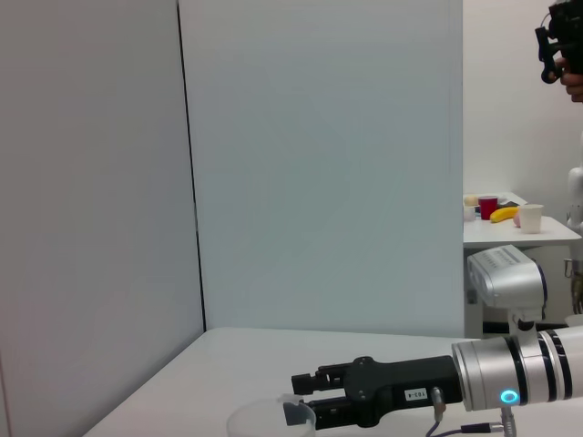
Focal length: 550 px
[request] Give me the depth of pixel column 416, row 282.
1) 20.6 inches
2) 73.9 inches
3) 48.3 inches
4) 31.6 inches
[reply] 4)
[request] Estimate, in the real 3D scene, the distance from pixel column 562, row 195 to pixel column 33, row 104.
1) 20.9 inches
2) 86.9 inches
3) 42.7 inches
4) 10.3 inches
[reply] 2)
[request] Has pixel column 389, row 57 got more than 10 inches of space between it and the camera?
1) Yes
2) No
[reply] 1)
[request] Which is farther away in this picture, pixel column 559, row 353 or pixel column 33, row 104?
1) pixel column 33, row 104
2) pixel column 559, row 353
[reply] 1)
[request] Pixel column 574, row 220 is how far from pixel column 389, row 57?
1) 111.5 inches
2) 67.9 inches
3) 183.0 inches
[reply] 2)
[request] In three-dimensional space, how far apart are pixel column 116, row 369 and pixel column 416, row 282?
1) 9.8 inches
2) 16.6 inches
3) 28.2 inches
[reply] 2)
